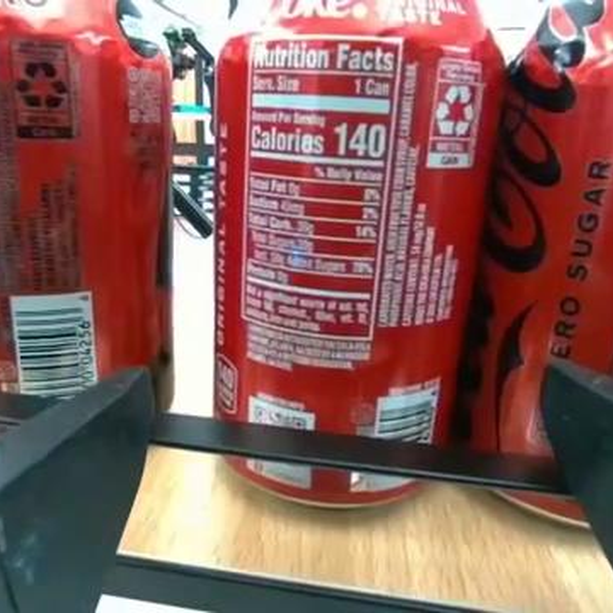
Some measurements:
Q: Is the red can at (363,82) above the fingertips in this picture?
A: yes
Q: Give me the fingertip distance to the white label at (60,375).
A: approximately 8.9 cm
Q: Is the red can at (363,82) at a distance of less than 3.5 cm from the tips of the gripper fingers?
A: no
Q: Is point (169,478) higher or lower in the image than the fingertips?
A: lower
